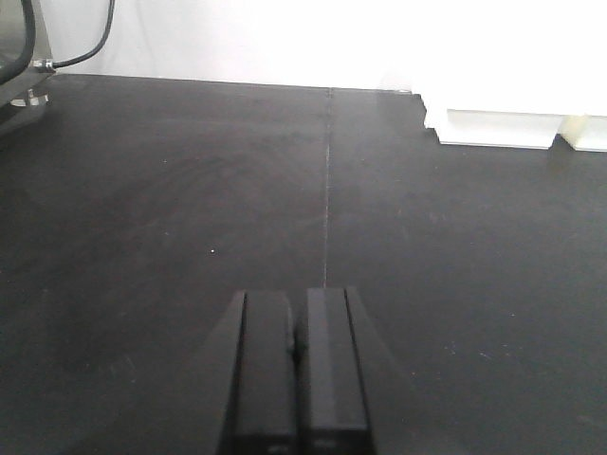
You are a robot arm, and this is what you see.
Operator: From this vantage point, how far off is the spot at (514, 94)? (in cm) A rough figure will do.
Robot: 54 centimetres.
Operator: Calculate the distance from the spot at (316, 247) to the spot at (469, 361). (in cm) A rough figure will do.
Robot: 15 centimetres.
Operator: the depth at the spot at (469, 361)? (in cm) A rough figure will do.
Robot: 30 centimetres.
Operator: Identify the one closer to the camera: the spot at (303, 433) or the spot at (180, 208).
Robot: The spot at (303, 433).
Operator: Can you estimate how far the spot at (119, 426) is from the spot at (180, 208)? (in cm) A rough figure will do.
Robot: 38 centimetres.
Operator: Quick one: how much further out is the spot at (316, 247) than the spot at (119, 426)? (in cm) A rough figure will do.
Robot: 32 centimetres.
